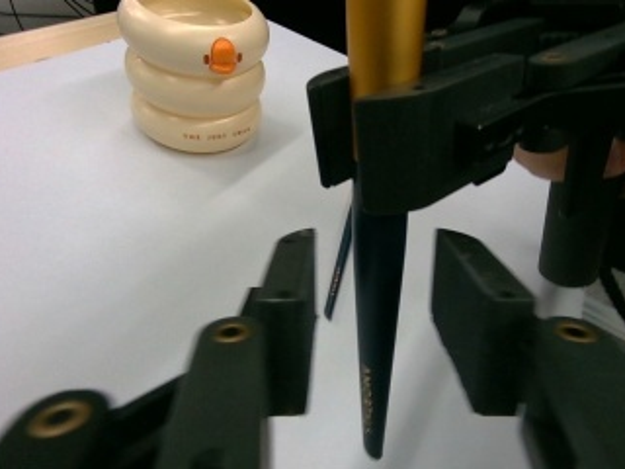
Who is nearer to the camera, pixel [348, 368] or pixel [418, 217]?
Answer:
Pixel [348, 368].
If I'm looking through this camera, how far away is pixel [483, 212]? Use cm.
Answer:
35.0 centimeters.
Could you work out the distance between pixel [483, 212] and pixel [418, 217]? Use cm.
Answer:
6.3 centimeters.
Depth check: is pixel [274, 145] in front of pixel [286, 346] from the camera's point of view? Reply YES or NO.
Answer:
NO.
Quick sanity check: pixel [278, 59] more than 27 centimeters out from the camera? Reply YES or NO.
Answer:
YES.
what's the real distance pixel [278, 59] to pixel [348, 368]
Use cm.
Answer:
36.2 centimeters.
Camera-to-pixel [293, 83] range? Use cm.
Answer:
44.5 centimeters.
